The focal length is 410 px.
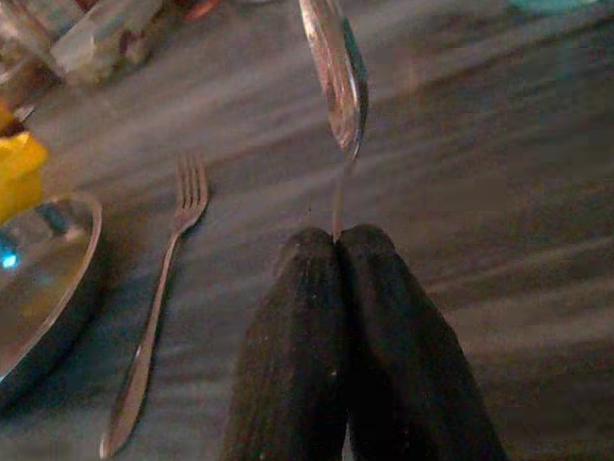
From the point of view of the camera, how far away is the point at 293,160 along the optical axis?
0.233m

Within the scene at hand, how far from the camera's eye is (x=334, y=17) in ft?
0.388

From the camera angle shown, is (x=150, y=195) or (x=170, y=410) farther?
(x=150, y=195)

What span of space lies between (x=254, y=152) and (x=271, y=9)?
9.63 inches

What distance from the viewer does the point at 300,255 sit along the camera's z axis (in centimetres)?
7.9

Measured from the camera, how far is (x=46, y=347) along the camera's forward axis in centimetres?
19.8

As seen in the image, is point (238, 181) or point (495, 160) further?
point (238, 181)

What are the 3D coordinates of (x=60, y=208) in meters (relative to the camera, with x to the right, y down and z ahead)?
(-0.161, -0.015, 0.268)

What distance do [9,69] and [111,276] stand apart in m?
0.534

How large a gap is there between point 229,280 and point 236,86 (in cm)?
20.3

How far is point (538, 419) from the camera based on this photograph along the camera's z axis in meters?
0.111

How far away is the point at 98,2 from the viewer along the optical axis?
1.768 ft

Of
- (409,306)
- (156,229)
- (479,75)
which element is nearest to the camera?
(409,306)

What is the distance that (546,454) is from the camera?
0.106m

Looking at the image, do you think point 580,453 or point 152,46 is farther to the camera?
point 152,46

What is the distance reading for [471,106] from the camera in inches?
7.87

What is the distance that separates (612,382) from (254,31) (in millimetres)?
404

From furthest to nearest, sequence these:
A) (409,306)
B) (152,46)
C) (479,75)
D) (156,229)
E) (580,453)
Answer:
(152,46), (156,229), (479,75), (580,453), (409,306)

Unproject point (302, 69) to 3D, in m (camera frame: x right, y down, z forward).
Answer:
(-0.004, -0.120, 0.303)

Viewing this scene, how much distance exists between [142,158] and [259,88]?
0.108 metres

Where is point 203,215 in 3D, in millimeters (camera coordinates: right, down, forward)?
(-60, -9, 238)

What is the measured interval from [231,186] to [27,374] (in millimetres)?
138

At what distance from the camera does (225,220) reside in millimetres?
226
